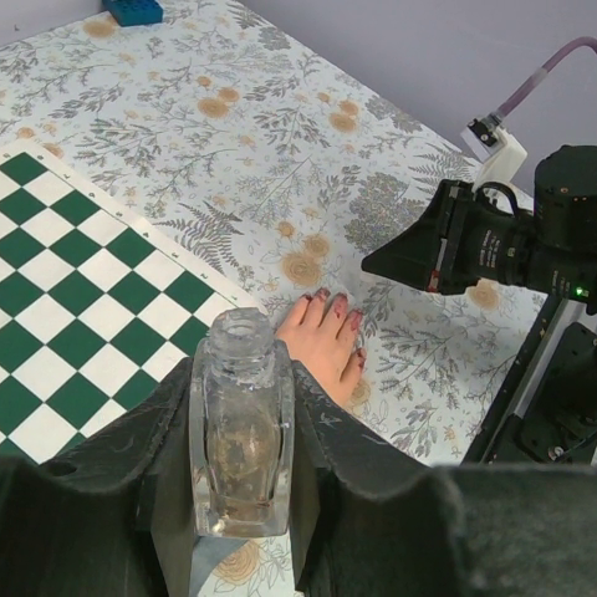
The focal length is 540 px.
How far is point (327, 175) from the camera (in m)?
0.67
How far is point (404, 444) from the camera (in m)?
0.48
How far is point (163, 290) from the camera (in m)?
0.51
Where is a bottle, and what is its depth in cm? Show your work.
Position in the image: (241, 391)
Edge pixels: (241, 309), (241, 536)
Span in pixels = 536 − 309 = 227 px
True span ≈ 4.7 cm
Distance from the camera = focal length × true span / span in pixels = 540 × 4.7 / 227 = 11.2 cm
